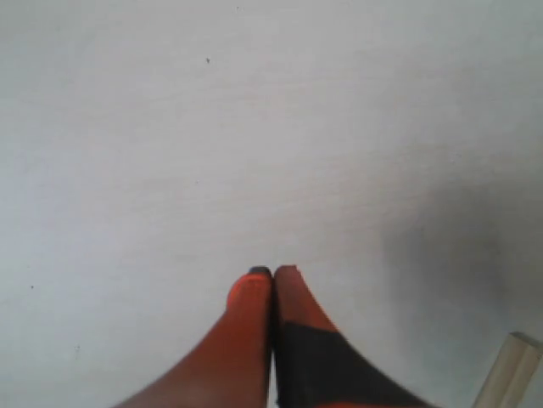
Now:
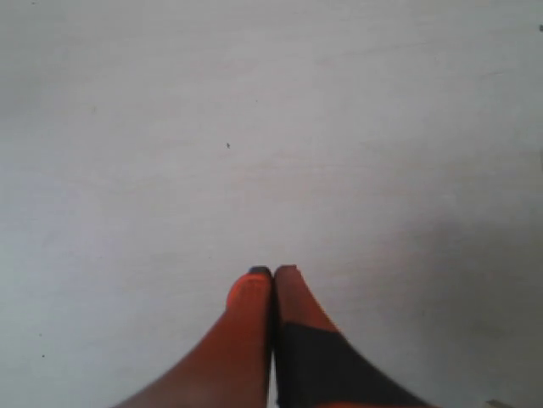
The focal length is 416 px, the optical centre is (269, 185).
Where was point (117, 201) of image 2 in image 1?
[95, 128]
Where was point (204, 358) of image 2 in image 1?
on the gripper
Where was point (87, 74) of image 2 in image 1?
out of view
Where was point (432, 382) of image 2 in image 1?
[437, 299]
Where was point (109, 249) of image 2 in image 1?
[93, 179]
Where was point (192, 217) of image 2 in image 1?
[177, 142]
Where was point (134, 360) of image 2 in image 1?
[129, 290]
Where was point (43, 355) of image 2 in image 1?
[36, 289]
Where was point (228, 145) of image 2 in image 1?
[211, 60]
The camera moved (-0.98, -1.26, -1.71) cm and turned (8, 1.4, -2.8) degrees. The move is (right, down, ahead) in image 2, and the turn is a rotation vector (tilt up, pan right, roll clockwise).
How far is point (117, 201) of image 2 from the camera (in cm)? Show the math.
Match in image 1: (95, 128)
Lens distortion: small
Without the rotation = (95, 128) rotated by (-8, -1.4, 2.8) degrees = (86, 177)
Disparity in x = 86 − 117 = -31 px
Pixels from centre = 86 − 269 = -183 px
Depth = (focal length × move right − pixels from centre × move ahead) ÷ disparity = (416 × (-0.98) − (-183) × (-1.71)) ÷ (-31) = (-407.68 − 312.93) ÷ (-31) = -720.61 ÷ (-31) = 23.2 cm
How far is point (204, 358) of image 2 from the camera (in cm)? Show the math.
Match in image 1: it moves with the camera, so can't triangulate
Depth ≈ 7.2 cm
